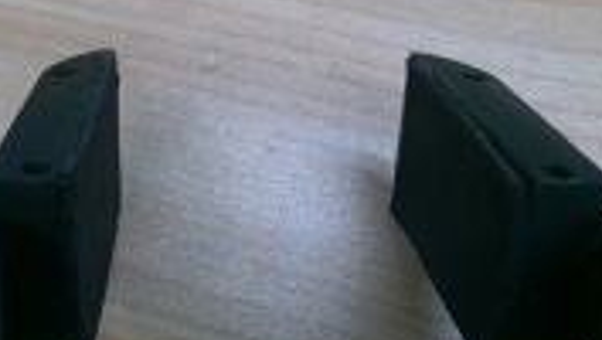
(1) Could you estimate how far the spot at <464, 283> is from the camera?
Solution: Approximately 83 millimetres
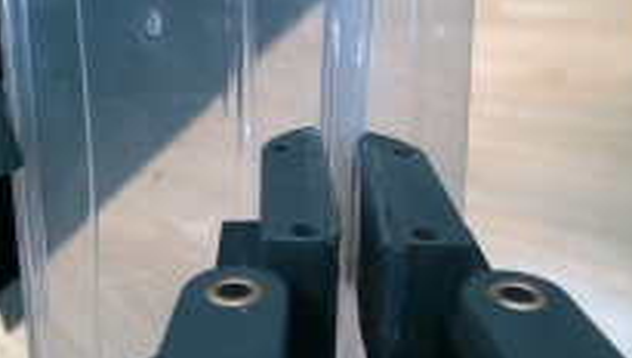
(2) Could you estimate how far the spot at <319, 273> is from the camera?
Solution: Approximately 74 millimetres
